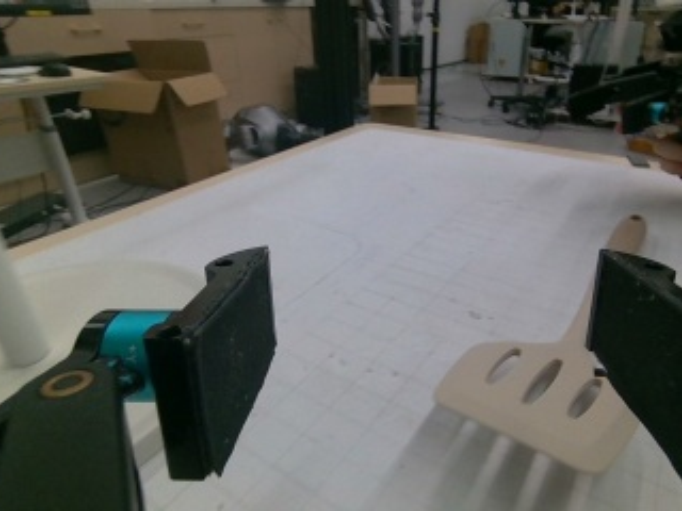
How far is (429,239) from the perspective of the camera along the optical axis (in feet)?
1.26

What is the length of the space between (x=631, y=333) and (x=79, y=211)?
2084mm

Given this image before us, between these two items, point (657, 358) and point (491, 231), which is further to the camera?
point (491, 231)

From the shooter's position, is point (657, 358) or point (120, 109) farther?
point (120, 109)

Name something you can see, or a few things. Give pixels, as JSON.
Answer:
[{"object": "blade", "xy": [540, 397]}]

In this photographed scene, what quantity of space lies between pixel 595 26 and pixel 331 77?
276.1 centimetres

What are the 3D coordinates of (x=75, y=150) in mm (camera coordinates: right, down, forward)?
(-1293, -519, 2395)

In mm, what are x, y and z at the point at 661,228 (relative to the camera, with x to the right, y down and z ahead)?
(283, -24, 381)

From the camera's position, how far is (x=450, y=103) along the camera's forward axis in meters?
3.85

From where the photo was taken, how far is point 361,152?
0.61 metres

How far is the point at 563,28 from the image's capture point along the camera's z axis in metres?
3.75

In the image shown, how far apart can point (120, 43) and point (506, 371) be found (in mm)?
2777

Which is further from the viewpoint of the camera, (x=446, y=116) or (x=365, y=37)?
(x=365, y=37)

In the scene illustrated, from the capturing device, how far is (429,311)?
0.30m

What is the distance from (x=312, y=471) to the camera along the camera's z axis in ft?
0.66

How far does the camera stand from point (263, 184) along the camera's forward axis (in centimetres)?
52.3

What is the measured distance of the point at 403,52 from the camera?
3.67 meters

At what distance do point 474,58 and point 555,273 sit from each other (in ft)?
17.37
